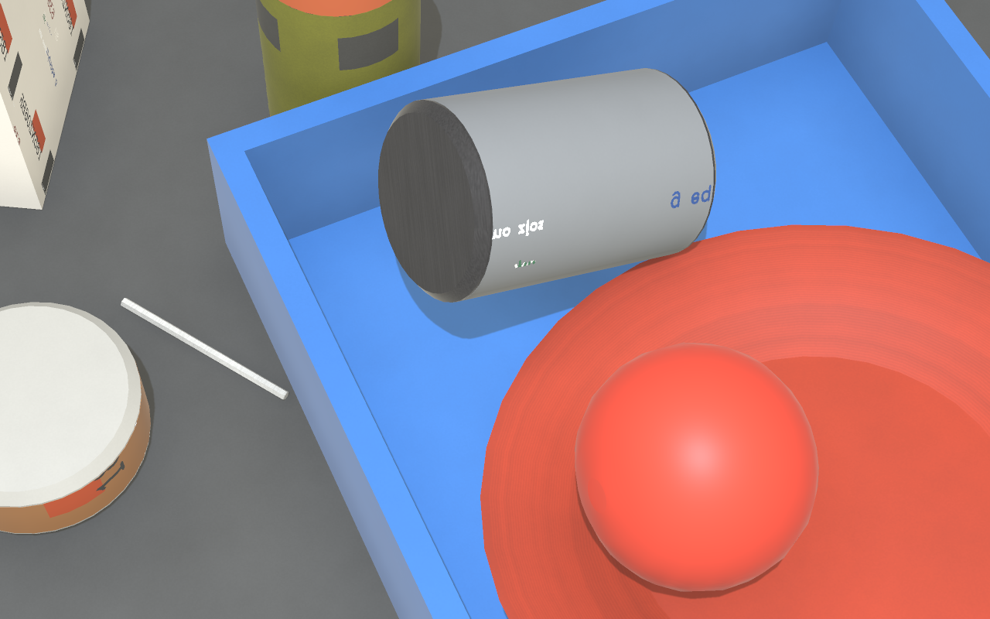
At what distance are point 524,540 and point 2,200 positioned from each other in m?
0.273

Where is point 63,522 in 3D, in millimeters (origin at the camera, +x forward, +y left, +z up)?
(606, 161, -80)

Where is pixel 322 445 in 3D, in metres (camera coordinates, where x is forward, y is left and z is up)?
(0.628, 0.067, -0.053)

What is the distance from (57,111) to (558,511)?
0.285m

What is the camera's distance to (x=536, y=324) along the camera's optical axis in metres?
0.665

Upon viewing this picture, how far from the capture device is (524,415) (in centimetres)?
60.3

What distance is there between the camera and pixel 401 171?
0.594 meters

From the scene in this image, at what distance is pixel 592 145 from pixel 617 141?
0.011 metres

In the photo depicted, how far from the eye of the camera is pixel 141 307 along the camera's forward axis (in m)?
0.660

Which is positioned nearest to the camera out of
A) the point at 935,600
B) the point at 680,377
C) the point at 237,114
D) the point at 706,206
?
the point at 680,377

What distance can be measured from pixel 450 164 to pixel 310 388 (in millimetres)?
102

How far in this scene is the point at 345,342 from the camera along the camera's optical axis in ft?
2.155

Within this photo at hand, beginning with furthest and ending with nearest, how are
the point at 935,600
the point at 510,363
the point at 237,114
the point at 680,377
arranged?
the point at 237,114 > the point at 510,363 > the point at 935,600 > the point at 680,377

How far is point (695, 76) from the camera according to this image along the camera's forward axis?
71.8 centimetres

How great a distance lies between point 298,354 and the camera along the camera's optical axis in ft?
1.954

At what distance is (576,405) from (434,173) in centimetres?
10.5

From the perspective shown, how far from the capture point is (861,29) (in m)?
0.714

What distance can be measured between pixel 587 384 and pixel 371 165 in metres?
0.130

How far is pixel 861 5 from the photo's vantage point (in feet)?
2.319

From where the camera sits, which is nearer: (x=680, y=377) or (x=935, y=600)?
(x=680, y=377)

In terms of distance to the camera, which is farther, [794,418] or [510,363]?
[510,363]

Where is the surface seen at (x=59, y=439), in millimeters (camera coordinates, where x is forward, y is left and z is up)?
(595, 160, -48)
